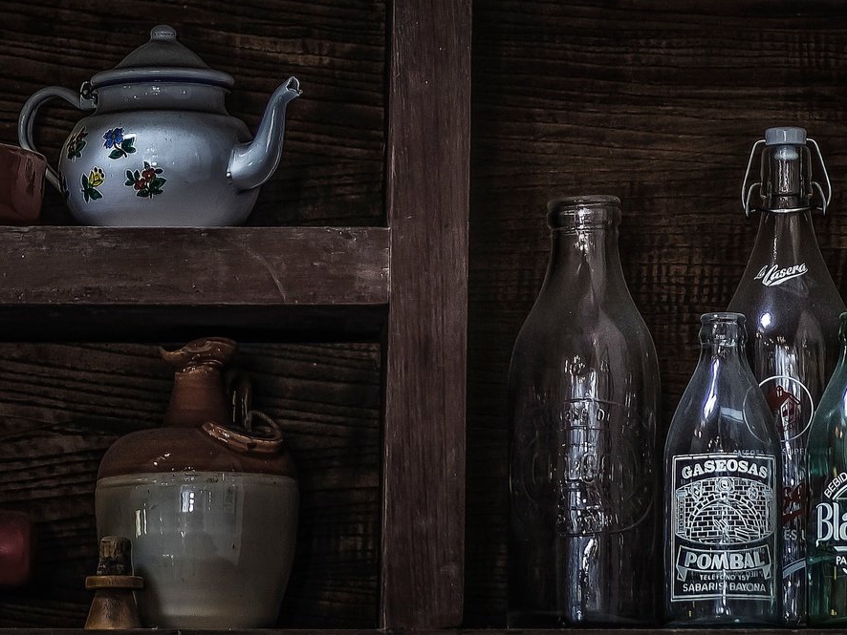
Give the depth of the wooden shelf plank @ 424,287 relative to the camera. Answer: 1.46 m
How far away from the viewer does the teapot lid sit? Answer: 1.56 m
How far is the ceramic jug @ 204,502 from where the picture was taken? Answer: 1.48 m
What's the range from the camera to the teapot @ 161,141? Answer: 1.52 m
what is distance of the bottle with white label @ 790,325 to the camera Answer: 1.55 m
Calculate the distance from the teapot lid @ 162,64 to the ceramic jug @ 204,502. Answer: 0.30 m
